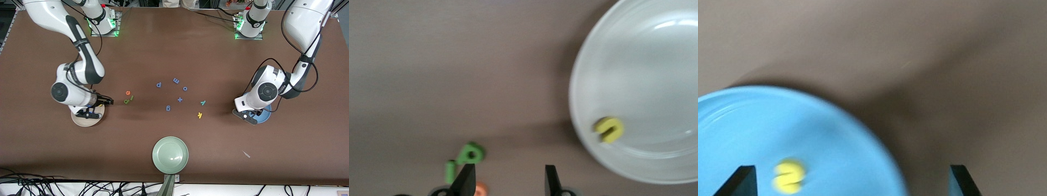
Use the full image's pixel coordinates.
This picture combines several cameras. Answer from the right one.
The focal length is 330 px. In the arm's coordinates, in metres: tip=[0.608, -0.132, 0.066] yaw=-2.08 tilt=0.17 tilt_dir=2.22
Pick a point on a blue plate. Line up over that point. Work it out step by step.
Blue plate: at (704, 138)
Going straight down, the gripper lands at: (863, 127)
Error right in the image: about -0.122 m
Error up in the image: about -0.020 m
Image right, in the arm's axes = (cos(yaw), sin(yaw)) = (cos(-2.08), sin(-2.08)) = (-0.487, -0.873)
Image up, in the arm's axes = (-sin(yaw), cos(yaw)) = (0.873, -0.487)
Move = error right * image right + error up * image up = -0.122 * (-0.487, -0.873) + (-0.020) * (0.873, -0.487) = (0.042, 0.116) m
New position = tip + move = (0.608, -0.132) + (0.042, 0.116) = (0.650, -0.016) m
Distance to move = sqrt(0.042^2 + 0.116^2) = 0.123 m
Already lined up (within 0.02 m)? 0.123 >= 0.02, so no
